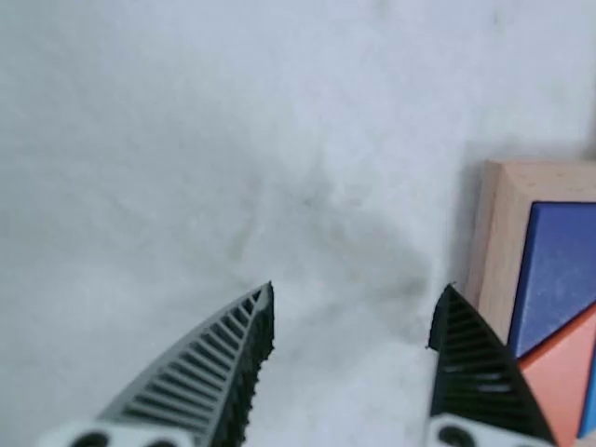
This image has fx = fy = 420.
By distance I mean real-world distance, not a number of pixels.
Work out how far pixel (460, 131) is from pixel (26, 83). approx. 11.2 cm
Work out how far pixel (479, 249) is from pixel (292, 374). approx. 6.7 cm
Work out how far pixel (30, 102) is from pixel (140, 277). approx. 5.4 cm
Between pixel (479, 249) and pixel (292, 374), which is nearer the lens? pixel (479, 249)
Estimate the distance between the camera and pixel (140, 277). approx. 12.3 cm
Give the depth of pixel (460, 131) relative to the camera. approx. 10.9 cm
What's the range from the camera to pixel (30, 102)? approx. 11.0 cm
